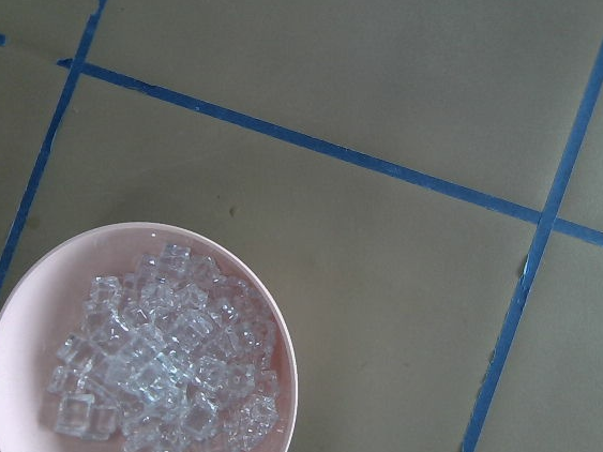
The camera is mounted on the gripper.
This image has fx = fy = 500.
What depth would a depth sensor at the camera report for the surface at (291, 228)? Approx. 39.7 cm
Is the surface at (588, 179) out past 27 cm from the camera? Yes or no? Yes
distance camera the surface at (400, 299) Approx. 38.4 cm
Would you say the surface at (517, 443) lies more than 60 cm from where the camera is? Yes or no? No
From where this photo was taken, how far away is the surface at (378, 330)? Approx. 38.5 cm
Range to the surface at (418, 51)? Approx. 38.7 cm
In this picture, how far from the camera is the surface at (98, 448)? Approx. 36.8 cm
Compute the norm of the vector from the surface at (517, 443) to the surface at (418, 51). Approx. 31.0 cm
